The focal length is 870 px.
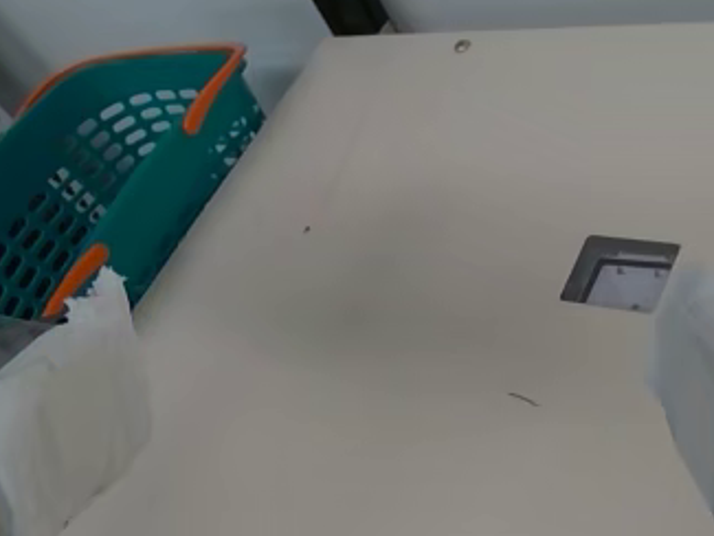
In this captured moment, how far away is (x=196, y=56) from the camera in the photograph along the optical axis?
863mm

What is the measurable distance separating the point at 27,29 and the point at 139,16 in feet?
0.866

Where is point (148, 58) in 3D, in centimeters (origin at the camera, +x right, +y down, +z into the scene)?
(-20.5, -20.7, 90.4)

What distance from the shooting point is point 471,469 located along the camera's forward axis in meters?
0.477

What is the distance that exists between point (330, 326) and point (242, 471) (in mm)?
114

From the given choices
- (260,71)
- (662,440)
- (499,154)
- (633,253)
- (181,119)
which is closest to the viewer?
(662,440)

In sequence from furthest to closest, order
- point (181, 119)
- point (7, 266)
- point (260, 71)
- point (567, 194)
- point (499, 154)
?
1. point (260, 71)
2. point (7, 266)
3. point (181, 119)
4. point (499, 154)
5. point (567, 194)

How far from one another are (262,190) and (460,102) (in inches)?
7.13

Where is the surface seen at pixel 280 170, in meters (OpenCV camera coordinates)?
(-0.063, -0.081, 0.746)

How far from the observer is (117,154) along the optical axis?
980 mm

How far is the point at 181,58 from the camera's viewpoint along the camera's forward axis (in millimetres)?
879

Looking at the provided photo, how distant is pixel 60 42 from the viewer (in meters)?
1.247

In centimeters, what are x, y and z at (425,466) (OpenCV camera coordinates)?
(4.0, 11.5, 49.3)

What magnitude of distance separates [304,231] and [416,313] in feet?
0.483

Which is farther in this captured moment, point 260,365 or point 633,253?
point 260,365

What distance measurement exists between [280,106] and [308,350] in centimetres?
29.5

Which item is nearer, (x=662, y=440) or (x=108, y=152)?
(x=662, y=440)

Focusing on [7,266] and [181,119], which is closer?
[181,119]

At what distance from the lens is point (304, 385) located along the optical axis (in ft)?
1.898

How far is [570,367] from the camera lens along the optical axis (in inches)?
19.08

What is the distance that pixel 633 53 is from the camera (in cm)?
62.2

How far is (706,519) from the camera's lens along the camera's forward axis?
0.395m

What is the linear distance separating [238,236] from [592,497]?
1.272 feet
